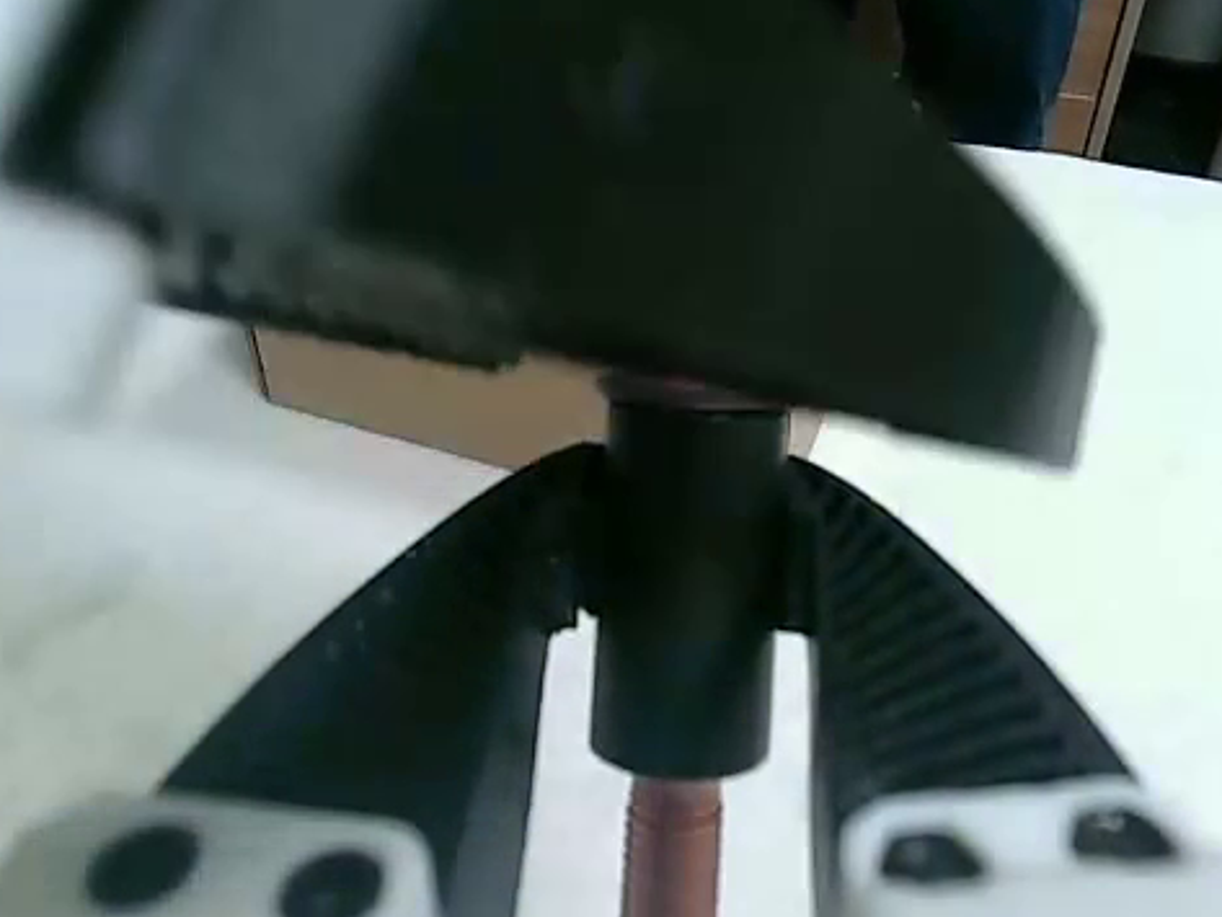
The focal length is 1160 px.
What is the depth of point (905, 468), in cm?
32.4
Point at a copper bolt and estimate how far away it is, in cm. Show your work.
Pixel: (673, 820)
Opposite edges: (625, 853), (715, 858)
Span in pixels = sqrt((715 - 625)^2 + (858 - 853)^2) = 90 px
Real span ≈ 1.0 cm
Depth = focal length * real span / span in pixels = 1160 * 1.0 / 90 = 12.9 cm
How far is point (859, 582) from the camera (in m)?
0.110
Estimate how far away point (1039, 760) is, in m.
0.086
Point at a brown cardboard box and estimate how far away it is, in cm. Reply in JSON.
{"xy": [530, 412], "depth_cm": 29.9}
